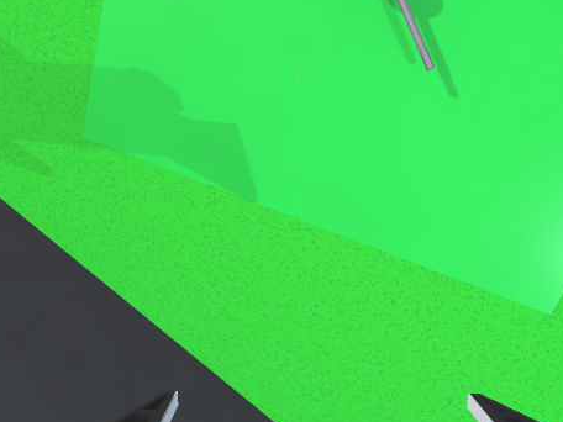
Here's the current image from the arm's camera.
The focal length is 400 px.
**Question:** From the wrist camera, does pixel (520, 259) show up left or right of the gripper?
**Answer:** Right.

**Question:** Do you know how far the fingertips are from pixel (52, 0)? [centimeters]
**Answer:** Approximately 29.4 cm.

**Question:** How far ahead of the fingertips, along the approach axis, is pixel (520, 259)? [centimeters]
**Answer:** Approximately 10.0 cm.

